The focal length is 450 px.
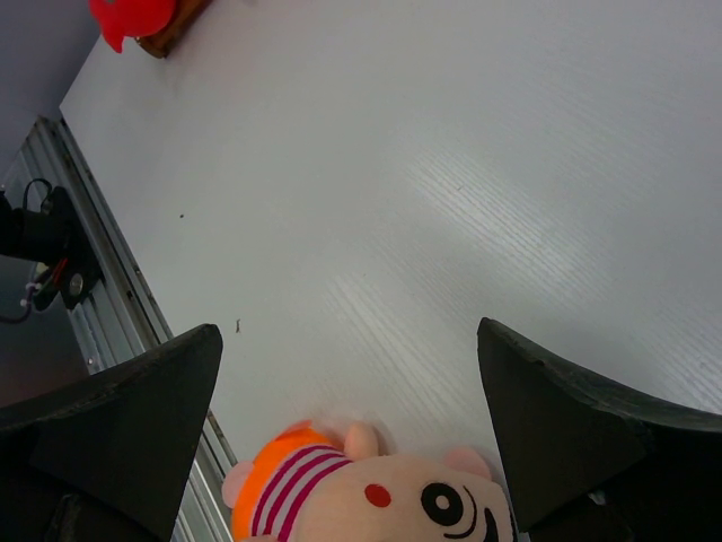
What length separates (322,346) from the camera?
0.351 metres

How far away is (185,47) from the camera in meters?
0.539

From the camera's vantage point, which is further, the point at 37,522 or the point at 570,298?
the point at 570,298

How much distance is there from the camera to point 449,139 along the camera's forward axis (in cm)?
32.6

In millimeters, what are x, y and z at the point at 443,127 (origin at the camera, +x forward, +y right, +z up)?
(330, 60, 109)

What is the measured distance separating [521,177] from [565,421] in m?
0.236

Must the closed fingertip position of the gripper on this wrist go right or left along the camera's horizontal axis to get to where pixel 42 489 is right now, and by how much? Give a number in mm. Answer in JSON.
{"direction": "left", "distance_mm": 44}

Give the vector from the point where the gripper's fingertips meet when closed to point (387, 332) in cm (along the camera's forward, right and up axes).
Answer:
(17.4, 2.3, -2.3)

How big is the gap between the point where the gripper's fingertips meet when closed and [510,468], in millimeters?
63

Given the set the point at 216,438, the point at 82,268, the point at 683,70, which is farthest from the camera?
the point at 82,268

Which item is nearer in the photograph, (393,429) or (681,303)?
(681,303)

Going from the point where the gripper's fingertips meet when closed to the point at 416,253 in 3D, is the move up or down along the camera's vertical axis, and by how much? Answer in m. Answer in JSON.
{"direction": "up", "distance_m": 0.034}

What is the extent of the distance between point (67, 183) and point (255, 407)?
483 millimetres

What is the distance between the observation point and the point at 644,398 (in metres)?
0.083

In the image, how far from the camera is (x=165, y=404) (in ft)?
0.351

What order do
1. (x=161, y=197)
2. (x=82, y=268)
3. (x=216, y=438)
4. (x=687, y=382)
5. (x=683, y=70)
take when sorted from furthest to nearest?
(x=82, y=268), (x=161, y=197), (x=216, y=438), (x=683, y=70), (x=687, y=382)

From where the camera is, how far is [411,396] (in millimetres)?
304

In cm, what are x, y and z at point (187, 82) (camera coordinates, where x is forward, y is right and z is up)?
(52.2, -20.7, 22.6)

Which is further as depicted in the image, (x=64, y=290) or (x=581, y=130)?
(x=64, y=290)

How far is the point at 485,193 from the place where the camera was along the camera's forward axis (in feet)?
0.996

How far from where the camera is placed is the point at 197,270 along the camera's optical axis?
44.8 cm

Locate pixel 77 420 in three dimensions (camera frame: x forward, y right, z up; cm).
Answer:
(7.5, -4.9, -2.5)

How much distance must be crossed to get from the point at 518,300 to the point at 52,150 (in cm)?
73.2

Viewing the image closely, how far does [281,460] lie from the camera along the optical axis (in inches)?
11.13

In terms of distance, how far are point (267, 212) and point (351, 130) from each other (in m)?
0.107

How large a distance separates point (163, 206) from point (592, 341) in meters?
0.450
